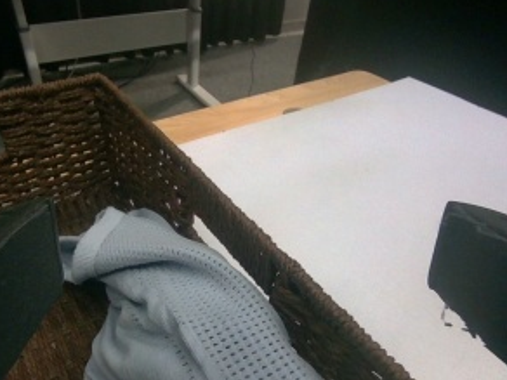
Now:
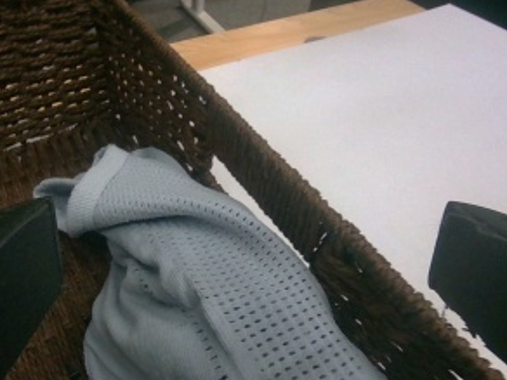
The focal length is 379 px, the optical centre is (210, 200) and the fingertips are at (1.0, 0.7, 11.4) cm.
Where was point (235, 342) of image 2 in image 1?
[205, 357]
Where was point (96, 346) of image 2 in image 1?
[94, 376]
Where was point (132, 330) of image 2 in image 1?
[125, 356]
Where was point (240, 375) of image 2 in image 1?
out of view
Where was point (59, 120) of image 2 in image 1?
[66, 188]
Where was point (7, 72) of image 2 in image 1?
[25, 149]
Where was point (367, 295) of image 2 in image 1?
[310, 317]
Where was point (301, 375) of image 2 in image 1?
out of view
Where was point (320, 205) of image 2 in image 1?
[270, 247]
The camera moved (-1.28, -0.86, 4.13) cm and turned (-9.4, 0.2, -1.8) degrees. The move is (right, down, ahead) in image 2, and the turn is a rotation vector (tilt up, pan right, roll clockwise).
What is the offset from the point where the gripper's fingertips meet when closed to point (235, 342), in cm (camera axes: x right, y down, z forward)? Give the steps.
In image 1: (205, 357)
Lens distortion: small
With the camera's turn undone = (205, 357) rotated by (9.4, -0.2, 1.8) degrees = (200, 288)
Shift in y = 288 - 342 = -54 px
Pixels from centre = 288 - 200 = 88 px
Depth = (focal length · move down - pixels from centre · move ahead) / shift = (379 · (-0.86) - 88 · 4.13) / (-54) = (-325.94 - 363.44) / (-54) = -689.38 / (-54) = 12.8 cm
Right of the camera = (x - centre x) · depth / focal length = (235 - 210) · 12.8 / 379 = 0.8 cm
Down from the camera = (y - centre y) · depth / focal length = (342 - 200) · 12.8 / 379 = 4.8 cm
Offset = (right, down, depth) - fingertips = (0.8, 4.8, 12.8) - (1.0, 0.7, 11.4) = (-0.2, 4.1, 1.4) cm
Between the fingers? no
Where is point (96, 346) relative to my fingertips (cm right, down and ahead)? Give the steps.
In image 1: (94, 376)
Lens distortion: small
With the camera's turn undone = (94, 376) rotated by (9.4, -0.2, 1.8) degrees = (95, 302)
Shift in y = 302 - 346 = -44 px
Pixels from centre = 302 - 200 = 102 px
Depth = (focal length · move down - pixels from centre · move ahead) / shift = (379 · (-0.86) - 102 · 4.13) / (-44) = (-325.94 - 421.26) / (-44) = -747.2 / (-44) = 17.0 cm
Right of the camera = (x - centre x) · depth / focal length = (96 - 210) · 17.0 / 379 = -5.1 cm
Down from the camera = (y - centre y) · depth / focal length = (346 - 200) · 17.0 / 379 = 6.5 cm
Offset = (right, down, depth) - fingertips = (-5.1, 6.5, 17.0) - (1.0, 0.7, 11.4) = (-6.1, 5.8, 5.6) cm
Between the fingers? no
